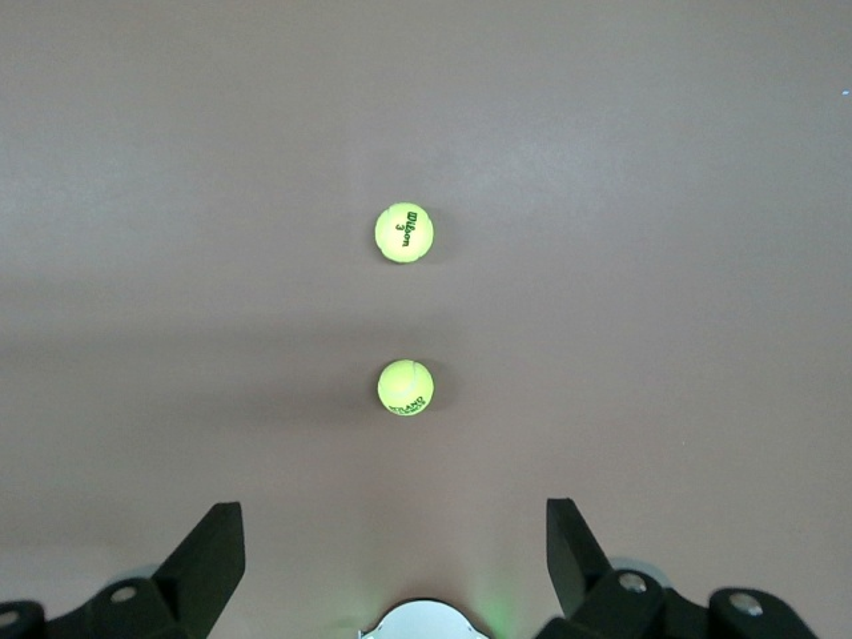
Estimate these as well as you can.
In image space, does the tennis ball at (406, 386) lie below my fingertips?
no

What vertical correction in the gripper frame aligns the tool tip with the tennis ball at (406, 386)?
down by 6.8 centimetres

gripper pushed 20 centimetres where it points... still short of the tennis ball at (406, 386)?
yes

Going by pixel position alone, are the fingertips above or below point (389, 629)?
above

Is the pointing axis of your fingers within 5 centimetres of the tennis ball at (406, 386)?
no

